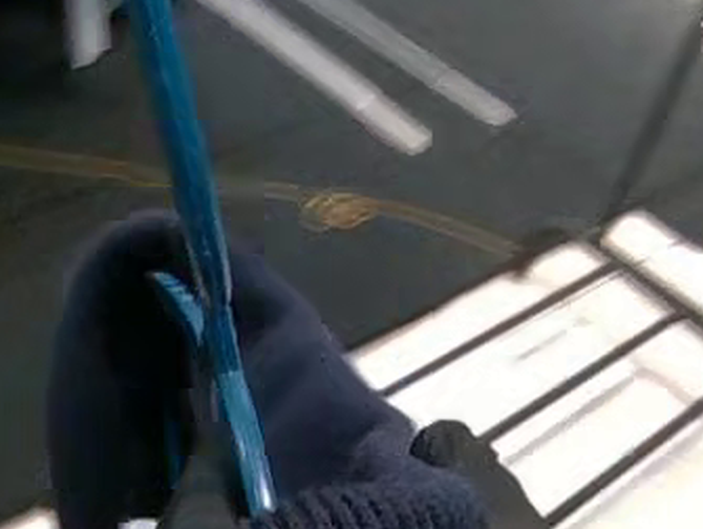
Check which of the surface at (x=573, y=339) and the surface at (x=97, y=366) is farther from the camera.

the surface at (x=573, y=339)

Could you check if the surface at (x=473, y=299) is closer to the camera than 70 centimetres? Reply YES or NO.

NO

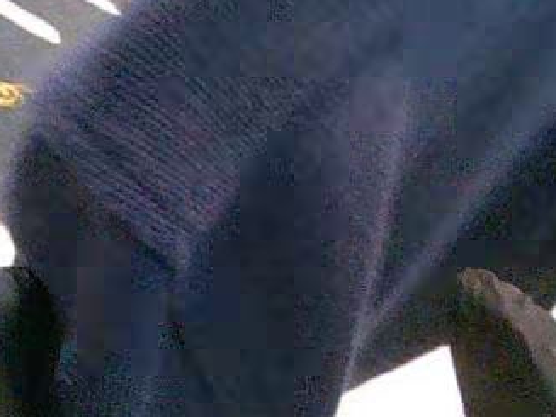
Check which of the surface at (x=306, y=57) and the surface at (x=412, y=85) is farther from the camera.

the surface at (x=412, y=85)

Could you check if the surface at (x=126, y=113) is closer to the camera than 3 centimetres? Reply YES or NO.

NO

